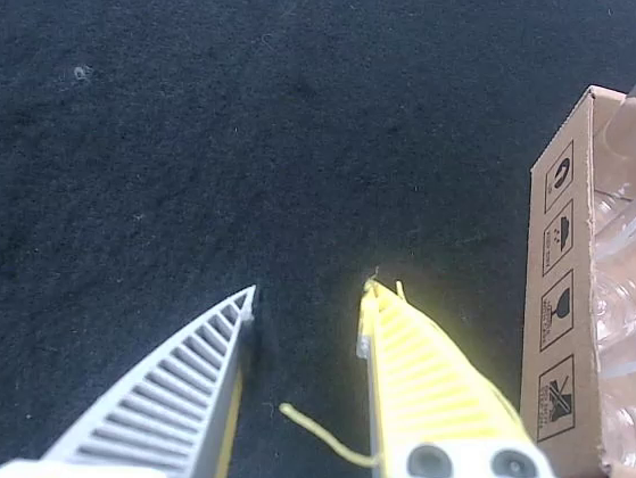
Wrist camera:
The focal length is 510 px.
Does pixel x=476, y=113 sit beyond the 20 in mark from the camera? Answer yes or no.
no

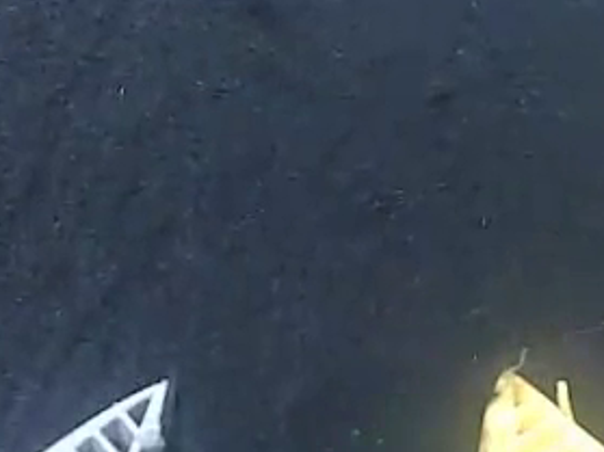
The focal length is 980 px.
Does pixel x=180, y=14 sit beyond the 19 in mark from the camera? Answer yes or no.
no

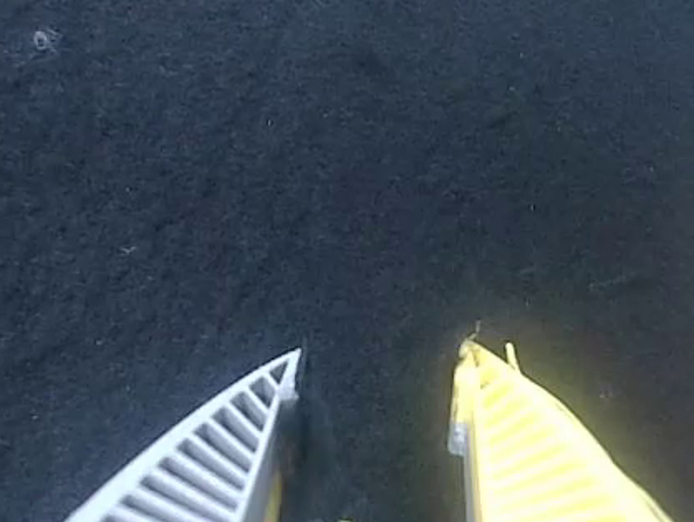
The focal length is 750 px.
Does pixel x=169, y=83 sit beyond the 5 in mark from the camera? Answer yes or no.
yes

